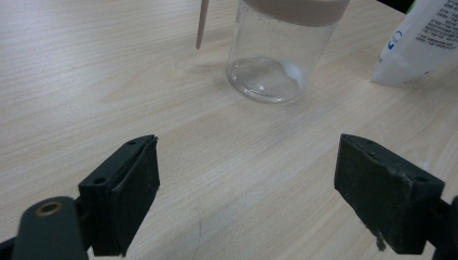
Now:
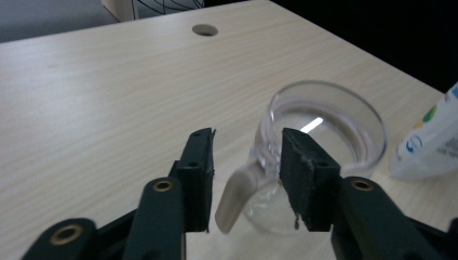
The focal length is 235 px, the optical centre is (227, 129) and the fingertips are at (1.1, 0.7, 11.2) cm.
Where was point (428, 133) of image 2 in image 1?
[408, 22]
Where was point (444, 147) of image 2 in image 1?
[423, 34]
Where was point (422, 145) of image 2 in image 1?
[402, 36]
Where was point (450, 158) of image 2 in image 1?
[429, 46]
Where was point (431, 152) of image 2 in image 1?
[410, 42]
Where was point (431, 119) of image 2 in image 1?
[411, 9]
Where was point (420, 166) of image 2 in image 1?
[400, 62]
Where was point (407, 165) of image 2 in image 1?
[387, 63]
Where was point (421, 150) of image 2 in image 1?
[401, 42]
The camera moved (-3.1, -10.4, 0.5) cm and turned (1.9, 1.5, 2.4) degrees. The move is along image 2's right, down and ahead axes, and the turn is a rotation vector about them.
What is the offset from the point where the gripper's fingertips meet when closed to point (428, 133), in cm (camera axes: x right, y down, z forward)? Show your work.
In image 1: (408, 22)
Lens distortion: small
Without the rotation = (408, 22) rotated by (-1.9, -1.5, -2.4) degrees = (392, 26)
Parallax in y = 26 - 133 = -107 px
Pixels from centre = 26 - 129 = -103 px
Depth = (focal length × move down - pixels from centre × move ahead) / parallax = (235 × (-10.4) - (-103) × 0.5) / (-107) = (-2444 - (-51.5)) / (-107) = -2392.5 / (-107) = 22.4 cm
Right of the camera ≈ 19.4 cm
Down from the camera ≈ 0.4 cm
From the fingertips = (right, down, depth) - fingertips = (19.4, 0.4, 22.4) - (1.1, 0.7, 11.2) = (18.3, -0.3, 11.2) cm
Is that point where the fingertips would close? no
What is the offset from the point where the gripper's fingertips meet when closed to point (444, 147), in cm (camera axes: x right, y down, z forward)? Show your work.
In image 1: (423, 34)
Lens distortion: small
Without the rotation = (423, 34) rotated by (-1.9, -1.5, -2.4) degrees = (407, 37)
Parallax in y = 37 - 147 = -110 px
Pixels from centre = 37 - 129 = -92 px
Depth = (focal length × move down - pixels from centre × move ahead) / parallax = (235 × (-10.4) - (-92) × 0.5) / (-110) = (-2444 - (-46)) / (-110) = -2398 / (-110) = 21.8 cm
Right of the camera ≈ 20.4 cm
Down from the camera ≈ 1.7 cm
From the fingertips = (right, down, depth) - fingertips = (20.4, 1.7, 21.8) - (1.1, 0.7, 11.2) = (19.3, 1.0, 10.6) cm
Is that point where the fingertips would close? no
